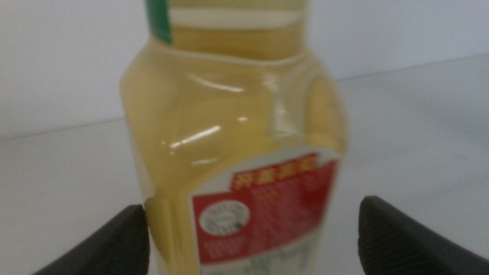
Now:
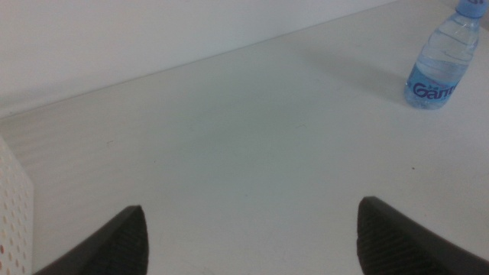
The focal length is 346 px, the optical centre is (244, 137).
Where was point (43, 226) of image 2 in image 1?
out of view
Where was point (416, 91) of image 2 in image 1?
out of view
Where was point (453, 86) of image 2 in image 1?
out of view
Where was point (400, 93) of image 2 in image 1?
out of view
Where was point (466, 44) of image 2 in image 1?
out of view
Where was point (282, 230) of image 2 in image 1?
out of view
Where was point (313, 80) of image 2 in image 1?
[449, 150]
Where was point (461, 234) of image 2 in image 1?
out of view
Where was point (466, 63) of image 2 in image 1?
out of view
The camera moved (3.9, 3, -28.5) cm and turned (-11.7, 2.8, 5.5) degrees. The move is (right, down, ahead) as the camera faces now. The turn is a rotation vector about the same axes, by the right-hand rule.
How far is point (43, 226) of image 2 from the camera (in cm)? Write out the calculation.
Match in image 1: out of view, so can't triangulate
Estimated depth ≈ 40.8 cm
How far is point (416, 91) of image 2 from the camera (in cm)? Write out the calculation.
Match in image 1: out of view, so can't triangulate
Estimated depth ≈ 50.7 cm
